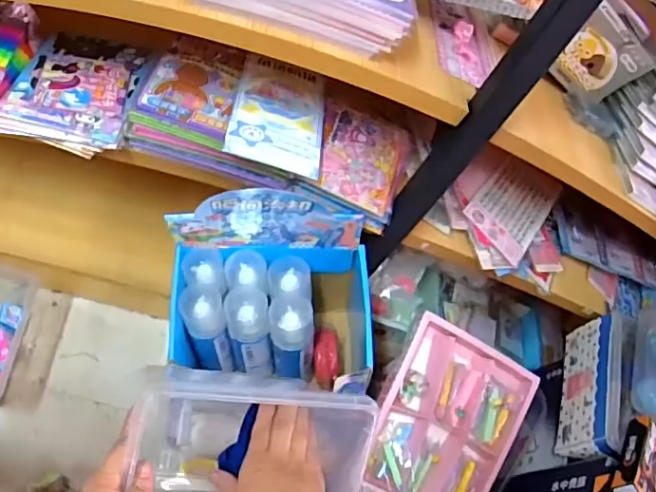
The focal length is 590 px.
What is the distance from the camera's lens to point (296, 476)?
18.46 inches

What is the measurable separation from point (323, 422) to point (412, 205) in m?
0.335

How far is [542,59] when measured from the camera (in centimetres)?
50.4

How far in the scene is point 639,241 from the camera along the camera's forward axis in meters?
0.927

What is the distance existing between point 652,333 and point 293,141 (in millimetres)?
570

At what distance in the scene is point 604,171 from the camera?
0.664m

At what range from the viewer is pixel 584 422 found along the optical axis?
754 millimetres

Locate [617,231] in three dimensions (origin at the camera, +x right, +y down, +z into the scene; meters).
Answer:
(0.505, -0.050, 0.929)

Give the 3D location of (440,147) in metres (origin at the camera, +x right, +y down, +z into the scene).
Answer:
(0.126, -0.111, 0.636)

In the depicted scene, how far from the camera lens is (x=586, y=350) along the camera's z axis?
0.814 m

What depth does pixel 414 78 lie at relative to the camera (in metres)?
0.567

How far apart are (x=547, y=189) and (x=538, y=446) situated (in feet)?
1.323

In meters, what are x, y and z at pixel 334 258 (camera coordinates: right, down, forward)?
(0.008, 0.015, 0.744)

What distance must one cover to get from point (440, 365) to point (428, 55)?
423 millimetres

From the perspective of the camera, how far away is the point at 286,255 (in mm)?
713

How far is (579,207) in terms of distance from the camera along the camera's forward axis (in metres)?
0.928

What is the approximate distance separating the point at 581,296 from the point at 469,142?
0.381 meters
